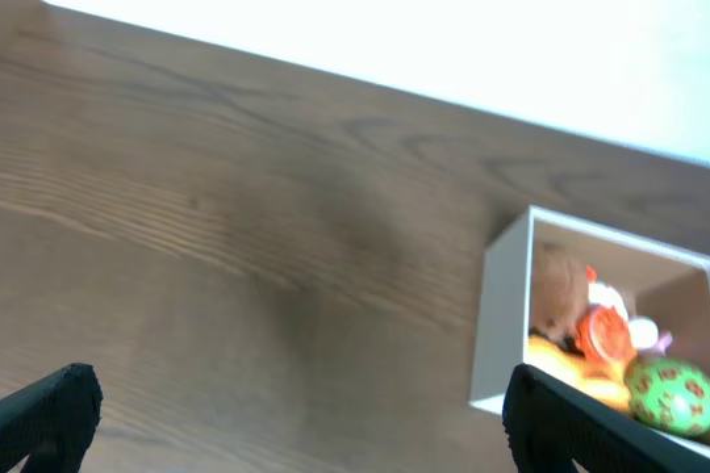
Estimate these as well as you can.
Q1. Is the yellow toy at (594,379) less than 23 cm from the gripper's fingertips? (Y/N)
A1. N

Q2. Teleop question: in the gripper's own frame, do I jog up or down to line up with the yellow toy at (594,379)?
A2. down

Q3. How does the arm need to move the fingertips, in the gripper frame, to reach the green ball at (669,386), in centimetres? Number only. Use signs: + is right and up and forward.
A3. 32.6, -20.6, 20.3

